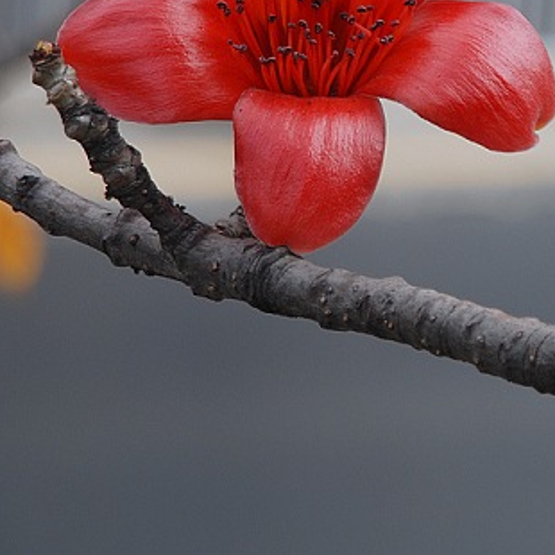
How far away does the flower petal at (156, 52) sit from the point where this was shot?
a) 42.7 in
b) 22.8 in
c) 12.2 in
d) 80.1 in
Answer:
b)
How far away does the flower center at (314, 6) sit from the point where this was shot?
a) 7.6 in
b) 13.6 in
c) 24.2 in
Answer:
c)
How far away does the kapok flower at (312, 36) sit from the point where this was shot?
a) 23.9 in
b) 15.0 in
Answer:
a)
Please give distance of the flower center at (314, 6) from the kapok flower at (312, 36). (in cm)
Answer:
1.1 cm
